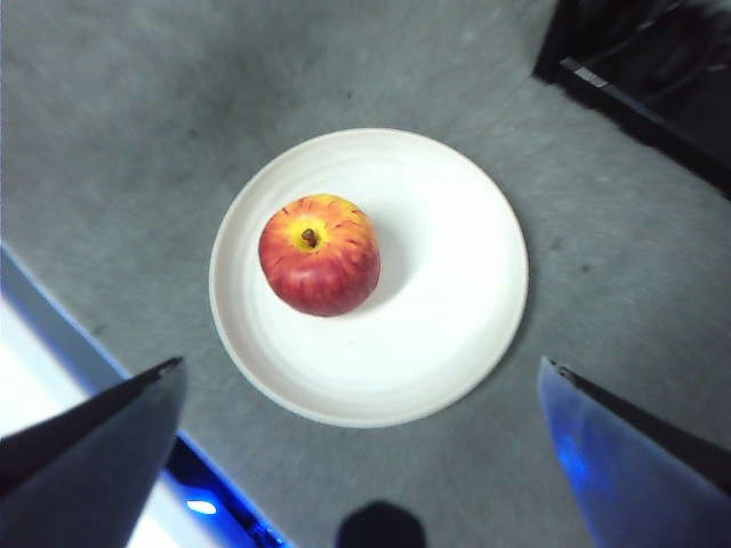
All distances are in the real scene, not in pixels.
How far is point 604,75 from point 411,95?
13.8cm

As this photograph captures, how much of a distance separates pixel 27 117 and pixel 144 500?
1.424ft

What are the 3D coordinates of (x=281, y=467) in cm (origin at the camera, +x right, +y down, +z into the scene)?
(-5.7, 11.9, 31.5)

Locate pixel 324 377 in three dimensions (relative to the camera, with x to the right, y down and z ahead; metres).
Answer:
(-0.032, 0.067, 0.327)

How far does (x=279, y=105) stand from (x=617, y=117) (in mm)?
252

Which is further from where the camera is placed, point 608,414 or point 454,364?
point 454,364

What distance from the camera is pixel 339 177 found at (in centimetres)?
37.2

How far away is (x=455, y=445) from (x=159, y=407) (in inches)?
9.99

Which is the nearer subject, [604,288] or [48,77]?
[604,288]

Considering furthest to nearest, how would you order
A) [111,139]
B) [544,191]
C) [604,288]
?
[111,139] → [544,191] → [604,288]

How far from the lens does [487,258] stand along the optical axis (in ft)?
1.130

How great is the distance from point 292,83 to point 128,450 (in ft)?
1.209

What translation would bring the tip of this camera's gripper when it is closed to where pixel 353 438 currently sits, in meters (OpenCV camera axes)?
(-0.014, 0.074, 0.196)

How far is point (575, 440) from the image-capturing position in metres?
0.093

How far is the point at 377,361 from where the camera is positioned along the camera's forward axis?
0.330 meters

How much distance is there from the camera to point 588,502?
0.086 m

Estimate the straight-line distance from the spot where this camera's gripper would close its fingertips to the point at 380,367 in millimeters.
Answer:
208

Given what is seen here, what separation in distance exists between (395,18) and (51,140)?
286mm

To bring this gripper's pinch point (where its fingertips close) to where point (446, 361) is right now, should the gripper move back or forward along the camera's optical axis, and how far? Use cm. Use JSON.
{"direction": "forward", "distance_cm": 20.3}

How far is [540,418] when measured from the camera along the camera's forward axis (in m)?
0.100

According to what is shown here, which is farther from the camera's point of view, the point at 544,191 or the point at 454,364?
the point at 544,191

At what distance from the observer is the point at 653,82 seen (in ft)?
1.182

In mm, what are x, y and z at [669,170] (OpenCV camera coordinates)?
(209, -72, 367)

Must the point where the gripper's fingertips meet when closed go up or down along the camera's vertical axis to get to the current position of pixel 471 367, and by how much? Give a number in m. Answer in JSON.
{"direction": "down", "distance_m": 0.029}

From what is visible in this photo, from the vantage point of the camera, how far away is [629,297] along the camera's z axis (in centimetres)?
34.0

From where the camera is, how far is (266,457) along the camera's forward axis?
0.318 m

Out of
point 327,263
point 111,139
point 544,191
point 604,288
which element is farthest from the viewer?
point 111,139
